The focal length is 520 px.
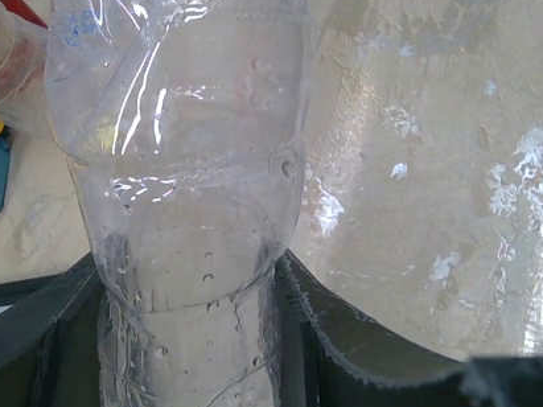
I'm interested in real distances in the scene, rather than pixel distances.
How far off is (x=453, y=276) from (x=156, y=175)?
9.57 inches

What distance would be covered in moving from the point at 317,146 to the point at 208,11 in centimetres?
24.8

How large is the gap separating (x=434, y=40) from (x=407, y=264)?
0.139 metres

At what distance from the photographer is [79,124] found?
8.0 cm

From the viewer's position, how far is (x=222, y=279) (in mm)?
91

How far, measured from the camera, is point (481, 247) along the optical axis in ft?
0.949

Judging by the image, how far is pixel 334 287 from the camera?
0.993ft

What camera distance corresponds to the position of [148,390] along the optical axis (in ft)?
0.309

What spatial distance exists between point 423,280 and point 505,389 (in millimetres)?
268

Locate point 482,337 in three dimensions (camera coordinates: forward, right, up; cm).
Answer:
(28.0, 10.8, -6.9)

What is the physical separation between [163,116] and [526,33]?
29.6cm

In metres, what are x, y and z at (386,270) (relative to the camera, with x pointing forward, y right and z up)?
(0.298, 0.064, -0.037)

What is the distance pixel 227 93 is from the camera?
3.19 inches

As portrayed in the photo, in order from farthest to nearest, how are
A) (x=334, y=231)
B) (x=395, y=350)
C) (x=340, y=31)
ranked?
(x=340, y=31) → (x=334, y=231) → (x=395, y=350)

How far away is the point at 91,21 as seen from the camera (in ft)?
0.260

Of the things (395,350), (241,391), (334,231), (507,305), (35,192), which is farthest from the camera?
(35,192)

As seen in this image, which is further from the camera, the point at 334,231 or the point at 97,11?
the point at 334,231

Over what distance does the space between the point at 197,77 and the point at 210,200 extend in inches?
0.78

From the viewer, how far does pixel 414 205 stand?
0.302 meters

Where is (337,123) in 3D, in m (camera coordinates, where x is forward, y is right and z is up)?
(0.323, 0.041, 0.050)

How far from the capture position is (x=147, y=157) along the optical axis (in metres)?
0.079

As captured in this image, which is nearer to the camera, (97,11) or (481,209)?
(97,11)
